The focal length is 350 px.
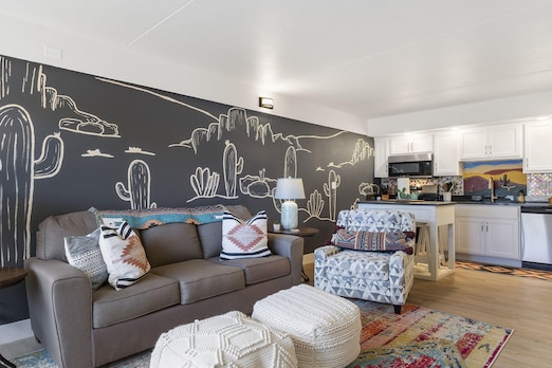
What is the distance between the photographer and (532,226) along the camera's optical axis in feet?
16.3

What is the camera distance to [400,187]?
20.9 feet

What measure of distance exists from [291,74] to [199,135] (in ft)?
4.18

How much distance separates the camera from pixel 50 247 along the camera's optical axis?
2.42 metres

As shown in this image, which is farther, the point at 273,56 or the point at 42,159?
the point at 273,56

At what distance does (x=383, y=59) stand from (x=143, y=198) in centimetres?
280

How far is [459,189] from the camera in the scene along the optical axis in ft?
19.8

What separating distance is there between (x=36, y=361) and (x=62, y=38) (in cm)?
250

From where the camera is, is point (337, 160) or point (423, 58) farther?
point (337, 160)

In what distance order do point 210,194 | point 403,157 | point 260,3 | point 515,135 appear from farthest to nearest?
point 403,157 → point 515,135 → point 210,194 → point 260,3

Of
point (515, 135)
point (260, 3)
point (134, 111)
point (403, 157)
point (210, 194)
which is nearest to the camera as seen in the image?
point (260, 3)

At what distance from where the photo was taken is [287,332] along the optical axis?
200cm

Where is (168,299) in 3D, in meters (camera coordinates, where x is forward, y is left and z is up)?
(2.40, 0.77, -0.82)

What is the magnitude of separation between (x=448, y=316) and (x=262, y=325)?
2.06 m

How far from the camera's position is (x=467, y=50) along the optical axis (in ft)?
11.3

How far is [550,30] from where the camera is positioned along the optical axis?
10.1ft

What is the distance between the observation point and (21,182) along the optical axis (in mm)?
2580

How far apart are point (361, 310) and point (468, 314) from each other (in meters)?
0.94

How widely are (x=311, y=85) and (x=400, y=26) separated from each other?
5.27 feet

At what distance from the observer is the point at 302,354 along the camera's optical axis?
196 cm

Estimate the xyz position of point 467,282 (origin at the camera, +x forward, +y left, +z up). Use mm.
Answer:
(4289, -2285, -1187)

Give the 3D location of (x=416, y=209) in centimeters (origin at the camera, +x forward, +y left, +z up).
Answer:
(449, -176, -33)

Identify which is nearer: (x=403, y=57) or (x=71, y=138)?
(x=71, y=138)
